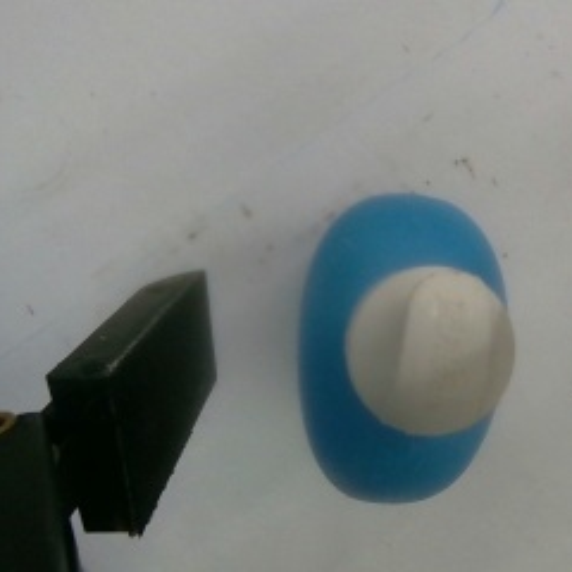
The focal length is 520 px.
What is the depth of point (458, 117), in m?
0.29
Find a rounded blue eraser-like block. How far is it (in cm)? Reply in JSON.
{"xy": [399, 232], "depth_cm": 12.0}
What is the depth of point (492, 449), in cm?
29.4
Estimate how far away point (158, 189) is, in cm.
27.5
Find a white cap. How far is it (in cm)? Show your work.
Position in the image: (430, 351)
Edge pixels: (346, 351), (513, 351)
Span in pixels = 513 − 346 = 167 px
Real span ≈ 3.1 cm
Depth = focal length × real span / span in pixels = 520 × 3.1 / 167 = 9.7 cm
